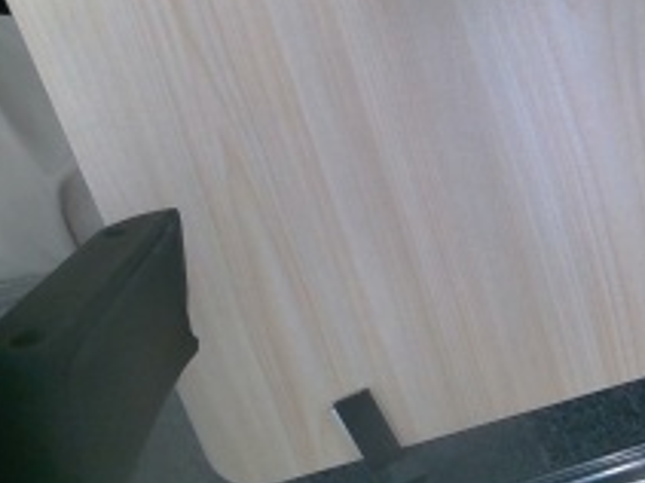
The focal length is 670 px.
Depth comparison of pixel (505, 441) and pixel (206, 328): the farther is pixel (505, 441).
The distance between the lens and pixel (200, 411) is 36 centimetres.
A straight line from pixel (463, 252) to pixel (206, 328) would be 13 centimetres long.
Pixel (518, 65) is at a depth of 29 centimetres.
